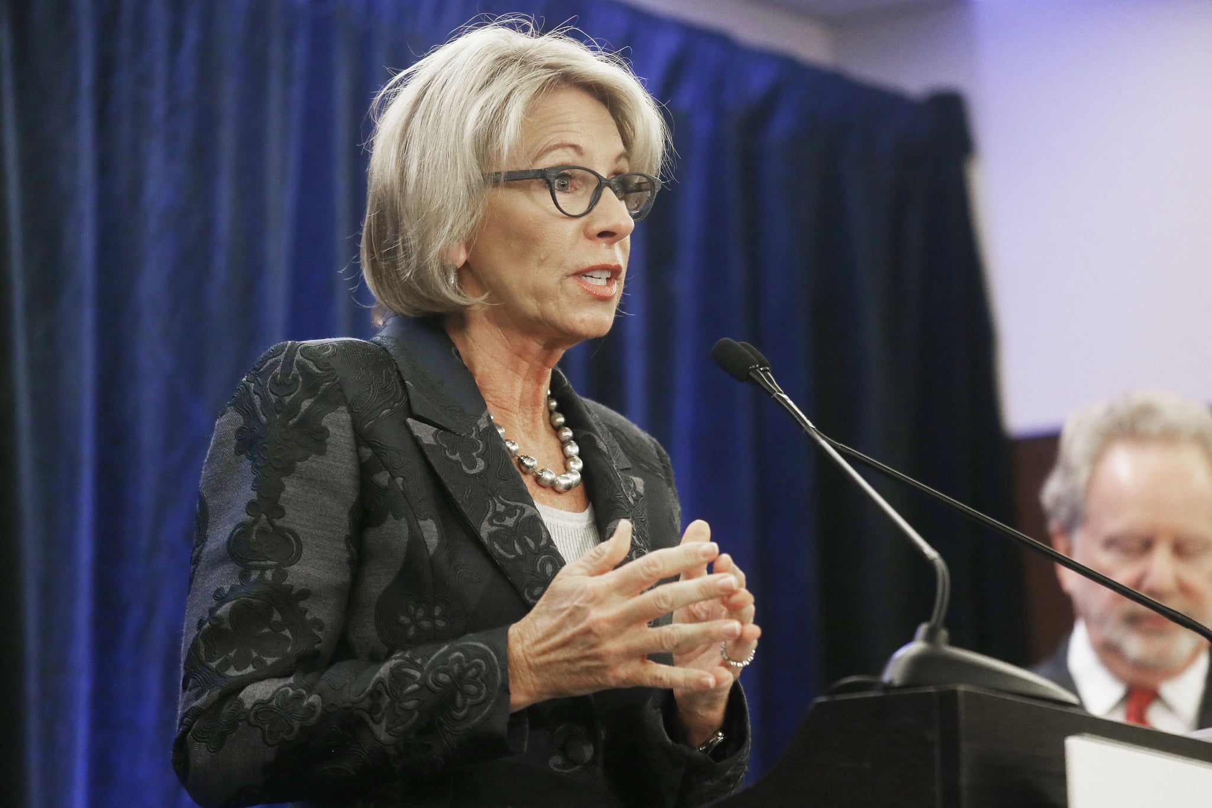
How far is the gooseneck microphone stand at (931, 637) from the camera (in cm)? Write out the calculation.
Opposite edges: (720, 338), (1054, 703)
Real size ≈ 29.0 cm
Apparent size = sqrt((1054 - 720)^2 + (703 - 338)^2) = 495 px
Focal length ≈ 4950 px
Depth = focal length * real size / apparent size = 4950 * 29.0 / 495 = 290.0 cm
